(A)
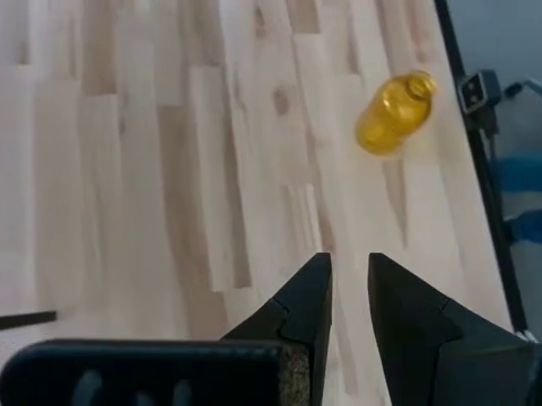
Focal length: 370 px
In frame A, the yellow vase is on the right.
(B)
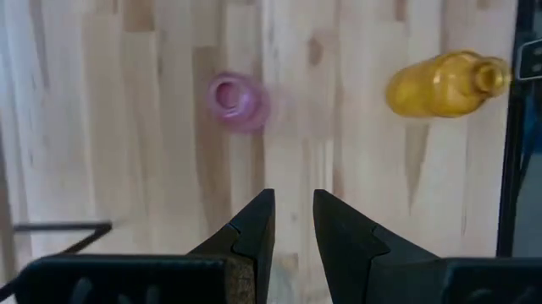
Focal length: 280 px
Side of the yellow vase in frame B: right.
